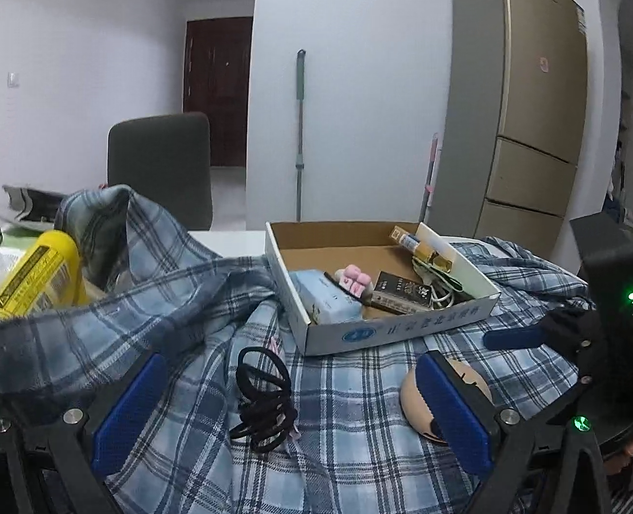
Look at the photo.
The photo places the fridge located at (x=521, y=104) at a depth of 79.8 centimeters.
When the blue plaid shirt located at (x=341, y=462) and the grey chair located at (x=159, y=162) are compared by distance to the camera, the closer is the blue plaid shirt.
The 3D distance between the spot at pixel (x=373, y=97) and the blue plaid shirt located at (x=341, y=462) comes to 140.9 centimeters.
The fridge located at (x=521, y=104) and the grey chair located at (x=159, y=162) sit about 128.9 centimeters from each other.
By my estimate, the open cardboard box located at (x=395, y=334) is 26.2 centimeters from the camera.
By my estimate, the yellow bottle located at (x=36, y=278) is 12.3 centimeters from the camera.
